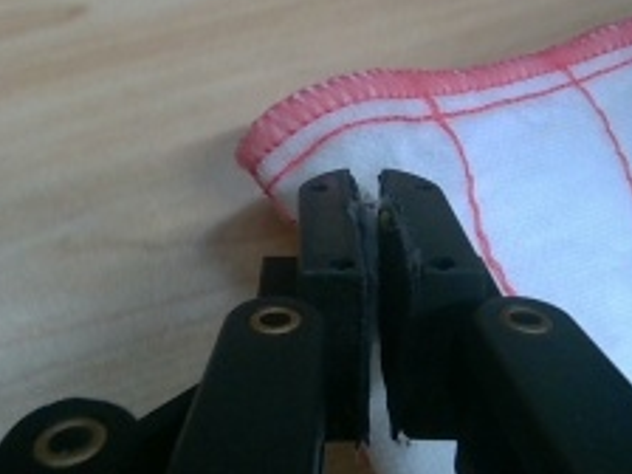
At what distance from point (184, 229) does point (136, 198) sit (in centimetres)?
1.2

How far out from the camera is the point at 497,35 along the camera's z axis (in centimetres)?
17.7

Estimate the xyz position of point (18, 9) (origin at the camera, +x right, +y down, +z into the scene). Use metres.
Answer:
(-0.069, -0.053, 0.138)

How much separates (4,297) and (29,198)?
21mm

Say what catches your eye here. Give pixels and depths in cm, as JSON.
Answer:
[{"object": "cloth", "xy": [585, 190], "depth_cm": 15.0}]

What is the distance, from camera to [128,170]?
12.8cm

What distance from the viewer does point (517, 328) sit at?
71mm

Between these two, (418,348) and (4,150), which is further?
(4,150)

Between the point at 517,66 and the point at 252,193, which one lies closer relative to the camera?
the point at 252,193

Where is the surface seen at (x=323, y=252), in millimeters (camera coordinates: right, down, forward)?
(1, 2, 84)

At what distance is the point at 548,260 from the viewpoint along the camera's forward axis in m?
0.136

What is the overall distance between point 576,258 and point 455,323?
0.242ft

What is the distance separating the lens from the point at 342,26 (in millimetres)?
162

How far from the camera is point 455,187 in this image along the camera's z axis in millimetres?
131

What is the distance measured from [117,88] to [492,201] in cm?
8.8

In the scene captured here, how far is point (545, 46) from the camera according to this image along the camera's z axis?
7.09 inches

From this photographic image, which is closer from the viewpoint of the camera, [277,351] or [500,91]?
[277,351]

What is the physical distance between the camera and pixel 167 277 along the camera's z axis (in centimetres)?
12.0
